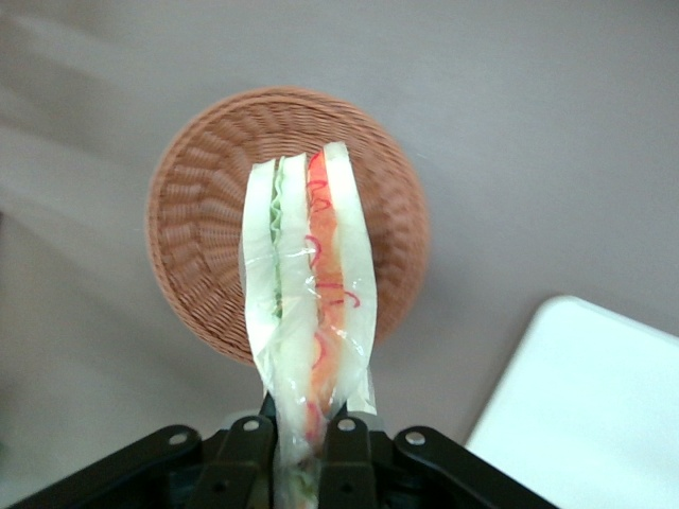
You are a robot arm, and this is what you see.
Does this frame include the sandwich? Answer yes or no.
Yes.
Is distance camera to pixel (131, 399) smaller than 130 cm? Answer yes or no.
Yes.
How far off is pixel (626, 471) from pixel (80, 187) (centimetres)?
73.6 cm.
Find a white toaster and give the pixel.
White toaster not found.
